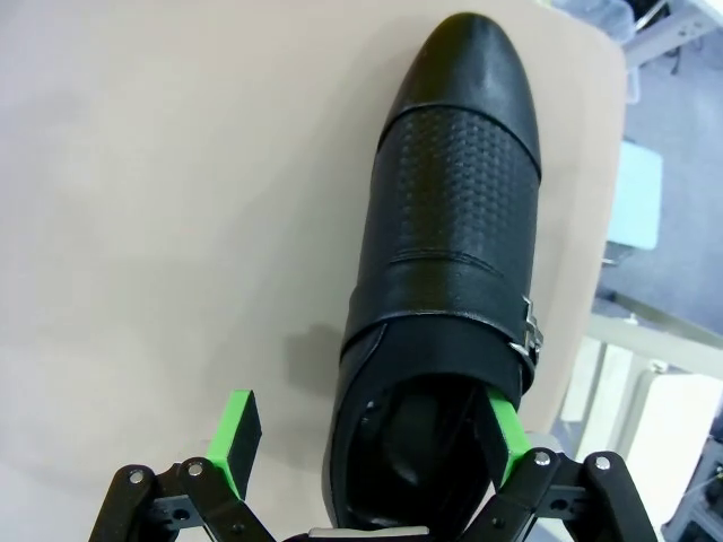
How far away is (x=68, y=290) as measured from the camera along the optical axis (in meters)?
0.211

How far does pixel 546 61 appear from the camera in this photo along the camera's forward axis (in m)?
0.203

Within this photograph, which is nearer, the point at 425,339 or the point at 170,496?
the point at 170,496

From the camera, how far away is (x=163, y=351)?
0.716 ft

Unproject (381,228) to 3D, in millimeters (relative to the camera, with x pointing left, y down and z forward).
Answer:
(-8, -20, 162)

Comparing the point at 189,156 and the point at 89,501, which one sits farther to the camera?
the point at 89,501

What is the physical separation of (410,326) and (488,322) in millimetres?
27

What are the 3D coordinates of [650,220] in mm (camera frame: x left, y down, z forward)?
(-554, -113, 645)

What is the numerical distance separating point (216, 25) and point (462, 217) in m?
0.176

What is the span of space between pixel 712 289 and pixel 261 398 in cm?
158.3

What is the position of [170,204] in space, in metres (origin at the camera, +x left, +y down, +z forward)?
(0.105, -0.041, 0.207)

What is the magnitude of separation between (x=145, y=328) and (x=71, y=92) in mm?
159

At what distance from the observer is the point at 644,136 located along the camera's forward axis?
3.288ft

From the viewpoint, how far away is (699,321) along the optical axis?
110.2cm

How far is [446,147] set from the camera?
159 millimetres

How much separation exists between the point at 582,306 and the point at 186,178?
239 mm

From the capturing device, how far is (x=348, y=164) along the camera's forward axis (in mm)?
207

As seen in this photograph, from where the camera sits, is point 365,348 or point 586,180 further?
point 586,180

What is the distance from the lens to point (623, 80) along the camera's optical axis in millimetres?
205

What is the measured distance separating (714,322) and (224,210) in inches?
65.42

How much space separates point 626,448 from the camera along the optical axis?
48.9 cm

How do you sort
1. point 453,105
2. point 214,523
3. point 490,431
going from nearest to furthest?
point 214,523 → point 490,431 → point 453,105

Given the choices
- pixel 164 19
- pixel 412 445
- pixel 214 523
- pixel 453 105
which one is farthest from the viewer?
pixel 164 19
